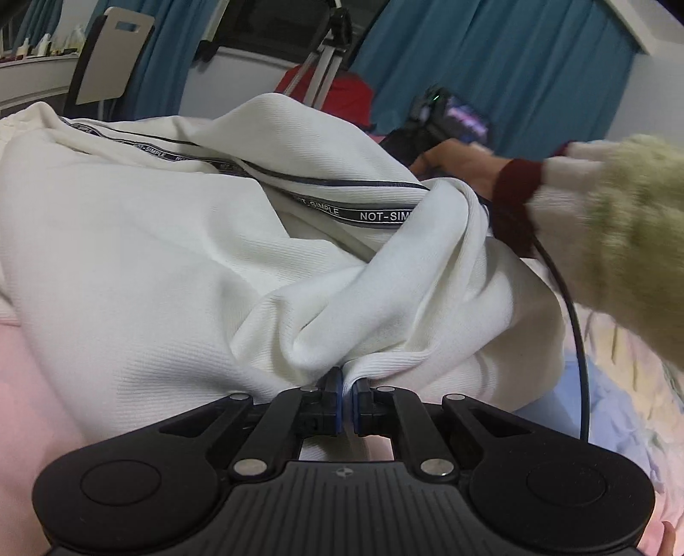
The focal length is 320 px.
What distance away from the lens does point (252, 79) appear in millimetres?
1362

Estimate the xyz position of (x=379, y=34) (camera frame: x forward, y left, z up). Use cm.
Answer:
(113.4, -17.9, 127.5)

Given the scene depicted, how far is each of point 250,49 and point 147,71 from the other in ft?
1.91

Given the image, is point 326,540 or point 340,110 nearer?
point 326,540

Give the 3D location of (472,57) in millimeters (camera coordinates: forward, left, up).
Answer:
(1216, -683, 1267)

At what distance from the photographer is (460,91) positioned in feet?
4.38

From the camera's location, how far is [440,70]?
125.9 centimetres

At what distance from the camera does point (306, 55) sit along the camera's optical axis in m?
1.34

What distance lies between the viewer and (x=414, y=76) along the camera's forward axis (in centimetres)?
129.9

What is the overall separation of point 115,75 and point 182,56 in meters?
0.52

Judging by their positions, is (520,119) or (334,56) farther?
(520,119)

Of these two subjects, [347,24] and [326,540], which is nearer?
[326,540]

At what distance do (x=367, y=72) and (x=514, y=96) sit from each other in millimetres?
824

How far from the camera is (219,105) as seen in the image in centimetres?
142.4

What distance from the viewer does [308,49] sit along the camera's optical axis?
1327 mm

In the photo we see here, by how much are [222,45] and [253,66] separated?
25.8 cm

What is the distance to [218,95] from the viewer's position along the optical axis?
4.558 feet
